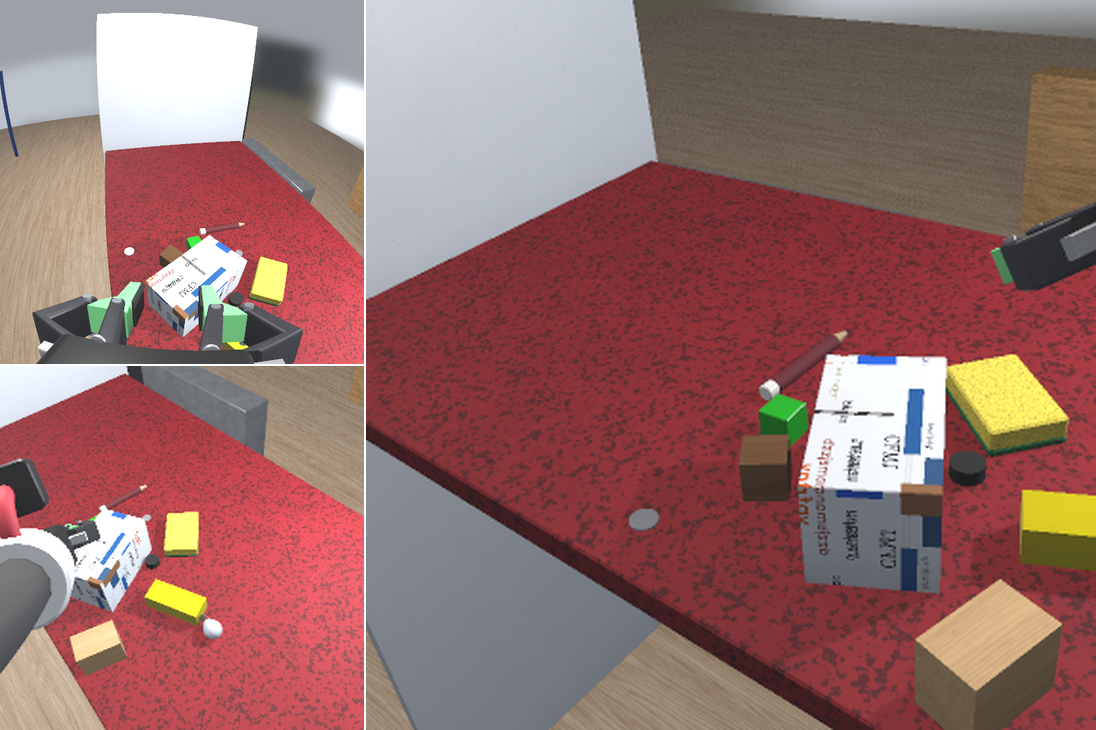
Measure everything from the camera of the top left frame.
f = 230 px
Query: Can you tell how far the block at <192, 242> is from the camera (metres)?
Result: 0.501m
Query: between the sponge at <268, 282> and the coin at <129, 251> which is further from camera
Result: the coin
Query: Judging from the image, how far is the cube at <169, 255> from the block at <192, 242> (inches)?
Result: 2.7in
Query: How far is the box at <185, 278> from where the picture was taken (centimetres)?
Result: 35.3cm
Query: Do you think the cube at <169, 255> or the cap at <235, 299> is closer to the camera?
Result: the cap
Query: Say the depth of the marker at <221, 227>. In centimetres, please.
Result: 56.5cm
